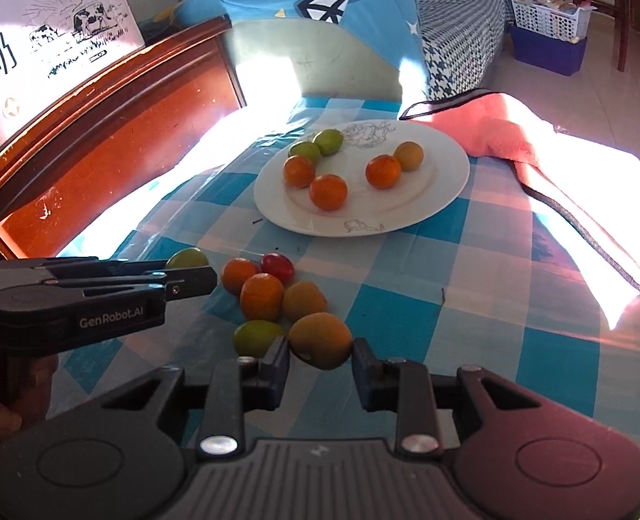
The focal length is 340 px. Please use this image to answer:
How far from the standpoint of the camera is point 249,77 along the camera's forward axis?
525 millimetres

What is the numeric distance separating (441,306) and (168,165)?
0.431 metres

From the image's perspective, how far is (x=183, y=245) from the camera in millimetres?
318

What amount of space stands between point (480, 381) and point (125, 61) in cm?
47.7

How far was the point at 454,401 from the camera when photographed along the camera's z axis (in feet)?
0.275

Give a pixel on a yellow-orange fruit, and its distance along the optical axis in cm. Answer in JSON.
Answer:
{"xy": [320, 340], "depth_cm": 13.9}

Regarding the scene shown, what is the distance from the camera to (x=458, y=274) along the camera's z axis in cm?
22.4

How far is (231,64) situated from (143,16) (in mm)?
377

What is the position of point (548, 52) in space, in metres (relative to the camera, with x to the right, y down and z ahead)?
(1.122, -1.020, 1.159)

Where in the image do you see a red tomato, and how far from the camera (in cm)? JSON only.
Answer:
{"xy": [278, 265], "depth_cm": 24.5}

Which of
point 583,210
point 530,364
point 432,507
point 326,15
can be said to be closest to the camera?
point 432,507

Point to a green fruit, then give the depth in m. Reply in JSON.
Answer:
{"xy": [257, 337], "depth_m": 0.198}

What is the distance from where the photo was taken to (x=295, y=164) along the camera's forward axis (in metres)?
0.314

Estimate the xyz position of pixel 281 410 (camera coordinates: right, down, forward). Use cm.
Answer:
(-2.3, 8.9, 18.8)

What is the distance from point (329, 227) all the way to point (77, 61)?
41.9 cm

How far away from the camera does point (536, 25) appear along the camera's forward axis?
1.114 m

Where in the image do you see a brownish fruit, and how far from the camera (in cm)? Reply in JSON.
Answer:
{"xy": [303, 300], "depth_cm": 21.3}

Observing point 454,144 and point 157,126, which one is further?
point 157,126

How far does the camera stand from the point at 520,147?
251 millimetres

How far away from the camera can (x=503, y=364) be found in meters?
0.174

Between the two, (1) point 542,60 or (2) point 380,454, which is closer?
(2) point 380,454
